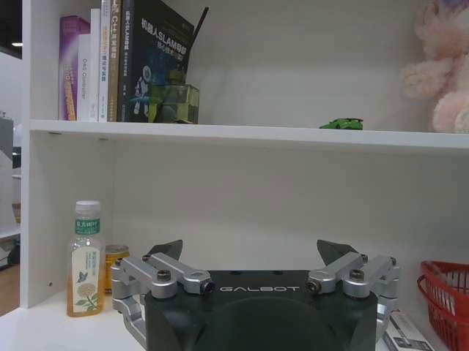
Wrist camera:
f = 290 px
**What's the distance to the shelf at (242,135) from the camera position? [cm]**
41.7 cm

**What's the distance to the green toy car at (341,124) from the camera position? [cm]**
42.6 cm

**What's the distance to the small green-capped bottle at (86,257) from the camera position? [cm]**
50.0 cm

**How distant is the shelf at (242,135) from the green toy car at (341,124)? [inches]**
5.8 in

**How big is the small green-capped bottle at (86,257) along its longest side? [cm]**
20.5 cm

